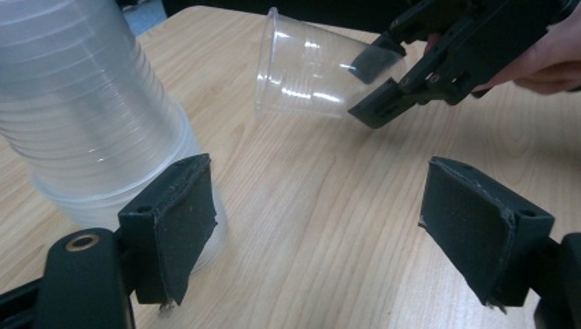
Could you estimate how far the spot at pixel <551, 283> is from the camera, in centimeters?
6.3 cm or so.

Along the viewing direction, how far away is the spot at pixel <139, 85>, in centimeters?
I'd estimate 11.4 cm.

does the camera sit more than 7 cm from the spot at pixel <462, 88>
yes

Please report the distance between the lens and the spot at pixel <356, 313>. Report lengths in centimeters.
Looks like 16.7 cm.

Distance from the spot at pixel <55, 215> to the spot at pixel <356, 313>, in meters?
0.229 m

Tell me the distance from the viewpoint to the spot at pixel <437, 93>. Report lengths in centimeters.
Estimated at 16.1 cm.

